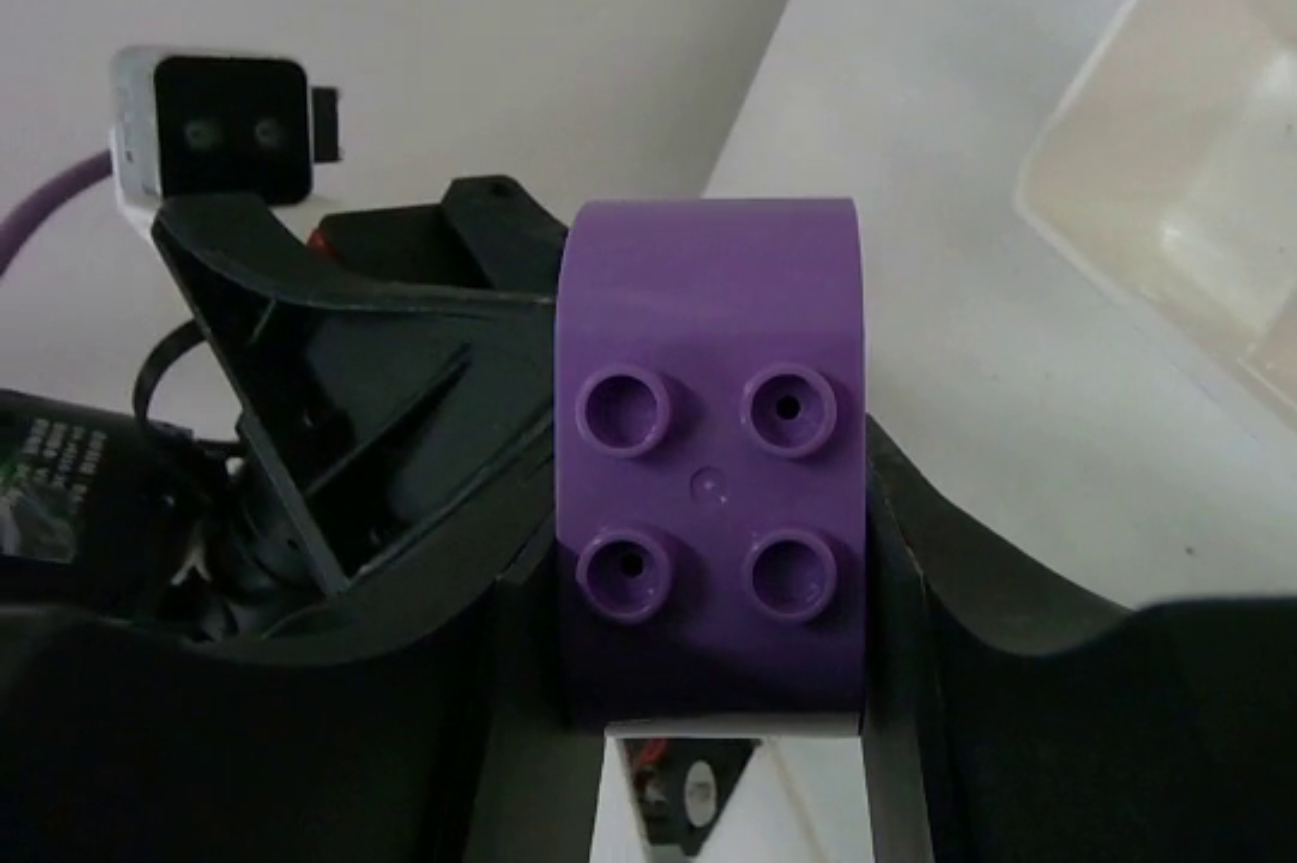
**Question:** How wide is the purple lego from the gripper's point of view? Give it in cm. Use a full sentence.
**Answer:** The breadth of the purple lego is about 3.1 cm.

**Question:** Which one is farther, camera-wise: the white tray or the purple lego? Use a full sentence.
**Answer:** Measured from the camera, the farther of the white tray and the purple lego is the white tray.

**Question:** What is the maximum extent of the purple lego? Give it in cm. Use a full sentence.
**Answer:** Tip to tip, the purple lego measures about 5.5 cm.

**Question:** Give an estimate of the distance between the purple lego seen at x=710, y=466 and the white tray seen at x=1286, y=159. Give it in cm. Use a full sentence.
**Answer:** A string stretched from the purple lego seen at x=710, y=466 to the white tray seen at x=1286, y=159 would measure 26.1 cm.

